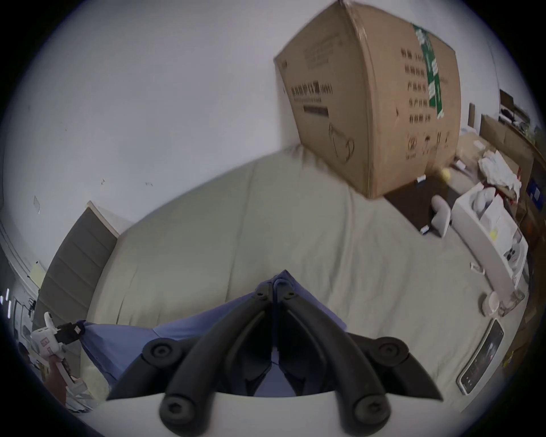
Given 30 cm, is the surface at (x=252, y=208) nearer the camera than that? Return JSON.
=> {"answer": false}
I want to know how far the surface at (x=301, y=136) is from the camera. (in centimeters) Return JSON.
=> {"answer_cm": 78.8}
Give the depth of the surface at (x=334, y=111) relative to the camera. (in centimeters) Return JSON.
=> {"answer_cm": 37.2}
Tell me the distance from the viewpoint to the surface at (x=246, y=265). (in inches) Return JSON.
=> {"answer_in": 14.5}
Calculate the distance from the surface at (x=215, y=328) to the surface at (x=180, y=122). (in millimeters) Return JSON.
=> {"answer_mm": 907}
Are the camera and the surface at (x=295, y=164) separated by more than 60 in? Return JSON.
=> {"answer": false}
